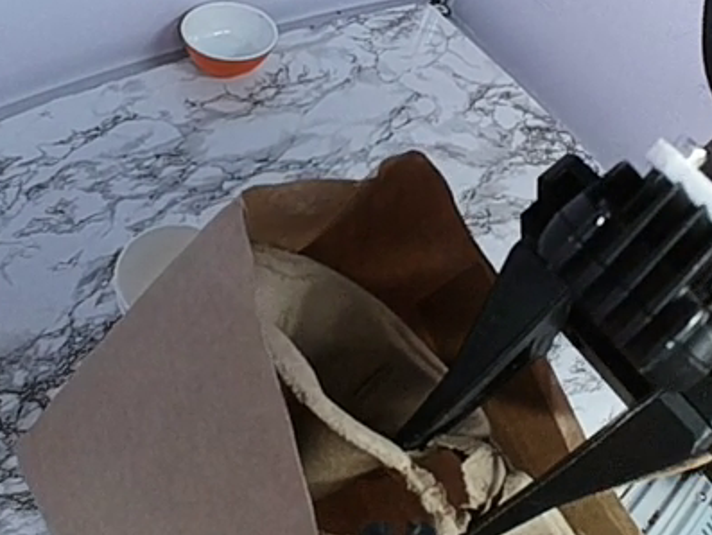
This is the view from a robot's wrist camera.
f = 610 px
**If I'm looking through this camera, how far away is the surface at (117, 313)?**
52.0 cm

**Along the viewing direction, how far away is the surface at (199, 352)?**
16.7 cm

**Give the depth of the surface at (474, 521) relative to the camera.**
16.7 cm

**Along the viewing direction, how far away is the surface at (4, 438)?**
43.3 cm

